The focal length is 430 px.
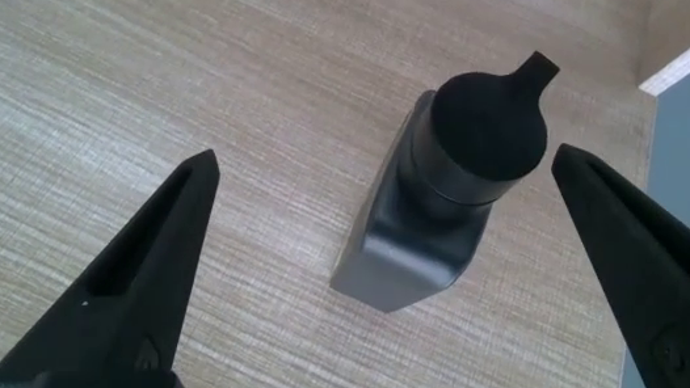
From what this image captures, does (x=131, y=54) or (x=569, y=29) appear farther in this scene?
(x=569, y=29)

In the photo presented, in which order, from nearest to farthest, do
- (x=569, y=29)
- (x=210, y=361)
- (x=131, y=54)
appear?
(x=210, y=361)
(x=131, y=54)
(x=569, y=29)

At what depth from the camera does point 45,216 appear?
21.9 cm

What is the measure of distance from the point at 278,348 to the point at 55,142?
16.3cm

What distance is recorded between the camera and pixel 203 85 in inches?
10.24

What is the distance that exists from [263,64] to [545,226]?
0.203 metres

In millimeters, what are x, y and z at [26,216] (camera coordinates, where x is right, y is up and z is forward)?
(-160, -12, 218)

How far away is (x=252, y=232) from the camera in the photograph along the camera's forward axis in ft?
0.763

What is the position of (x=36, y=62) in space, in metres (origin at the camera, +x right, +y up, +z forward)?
(-0.179, 0.077, 0.248)

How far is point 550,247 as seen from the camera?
0.258 meters

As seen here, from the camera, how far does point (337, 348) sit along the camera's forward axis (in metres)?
0.218

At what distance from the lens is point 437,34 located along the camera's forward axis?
0.307 metres

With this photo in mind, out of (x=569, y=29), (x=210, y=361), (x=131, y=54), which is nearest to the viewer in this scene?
(x=210, y=361)

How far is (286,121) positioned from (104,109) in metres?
0.103

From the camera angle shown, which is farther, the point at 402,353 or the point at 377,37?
the point at 377,37

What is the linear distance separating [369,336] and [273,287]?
0.055 metres

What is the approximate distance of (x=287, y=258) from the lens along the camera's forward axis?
0.758 feet

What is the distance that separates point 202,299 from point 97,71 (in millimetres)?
150

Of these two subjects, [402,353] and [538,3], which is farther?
[538,3]

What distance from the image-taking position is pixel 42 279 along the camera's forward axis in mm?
209

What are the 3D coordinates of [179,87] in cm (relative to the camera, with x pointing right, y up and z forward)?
(-9.9, 6.4, 25.7)

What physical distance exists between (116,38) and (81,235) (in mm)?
124

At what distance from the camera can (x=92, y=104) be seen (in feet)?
0.803
